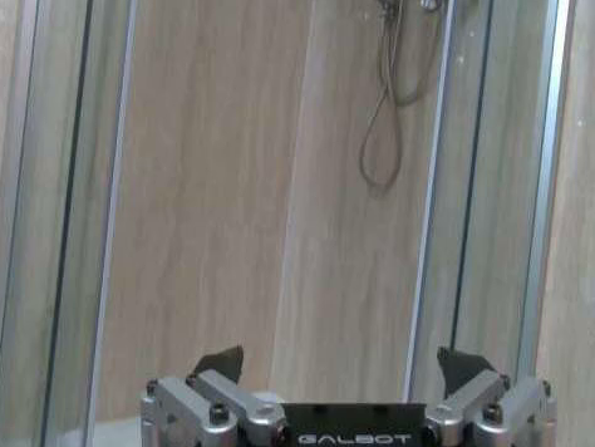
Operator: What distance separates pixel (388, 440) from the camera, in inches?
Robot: Depth: 5.0 in.
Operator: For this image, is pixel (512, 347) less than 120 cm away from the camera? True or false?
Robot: True
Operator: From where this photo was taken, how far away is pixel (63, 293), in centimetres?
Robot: Somewhere near 68.7 cm.
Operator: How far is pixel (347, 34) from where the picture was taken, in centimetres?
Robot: The camera is 141.7 cm from pixel (347, 34).
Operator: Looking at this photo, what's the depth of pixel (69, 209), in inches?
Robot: 27.4 in from the camera.
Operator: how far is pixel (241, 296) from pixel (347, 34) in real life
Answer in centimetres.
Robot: That's roughly 77.3 cm.
